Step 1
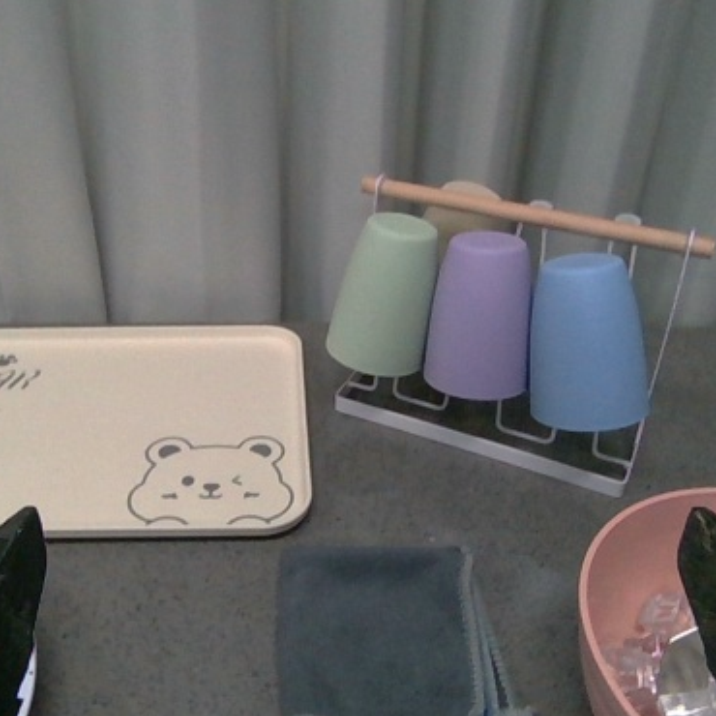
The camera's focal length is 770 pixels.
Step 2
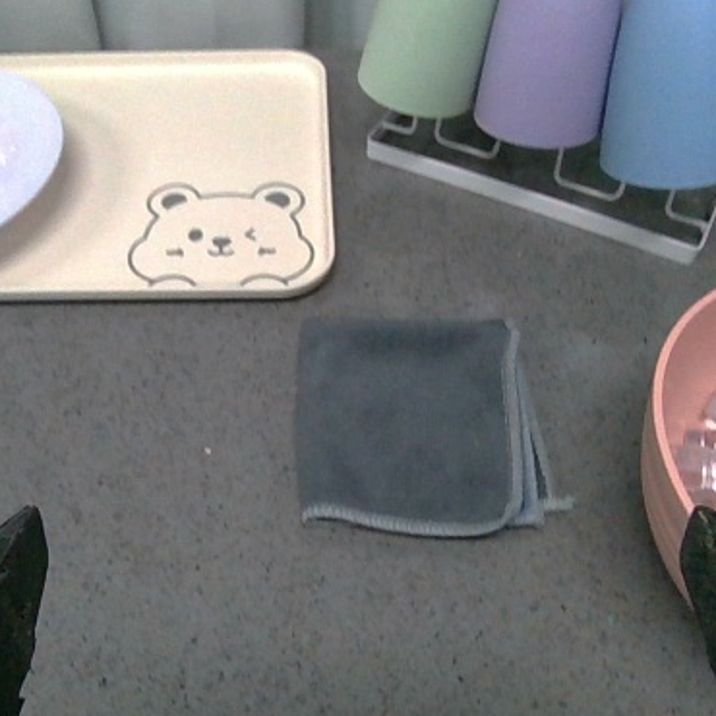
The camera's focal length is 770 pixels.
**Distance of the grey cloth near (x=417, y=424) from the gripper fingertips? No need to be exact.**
32 cm.

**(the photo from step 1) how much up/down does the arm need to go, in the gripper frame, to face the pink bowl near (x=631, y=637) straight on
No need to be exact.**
Down 26 cm.

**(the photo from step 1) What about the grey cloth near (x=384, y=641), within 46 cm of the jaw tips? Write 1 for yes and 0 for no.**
1

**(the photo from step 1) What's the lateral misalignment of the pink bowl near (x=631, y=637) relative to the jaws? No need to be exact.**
Right 17 cm.

